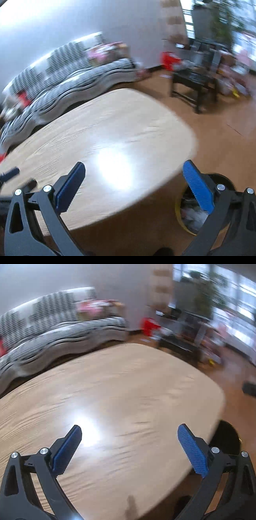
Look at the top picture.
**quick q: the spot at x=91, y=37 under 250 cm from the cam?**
Yes

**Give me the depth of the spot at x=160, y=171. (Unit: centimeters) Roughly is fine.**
The camera is 23 cm from the spot at x=160, y=171.

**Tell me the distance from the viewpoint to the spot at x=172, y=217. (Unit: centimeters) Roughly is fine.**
Looks like 46 cm.

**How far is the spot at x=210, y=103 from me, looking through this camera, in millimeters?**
Roughly 997 mm.

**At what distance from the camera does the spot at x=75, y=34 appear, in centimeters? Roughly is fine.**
112 cm, roughly.

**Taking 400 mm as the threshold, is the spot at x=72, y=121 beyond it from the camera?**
Yes

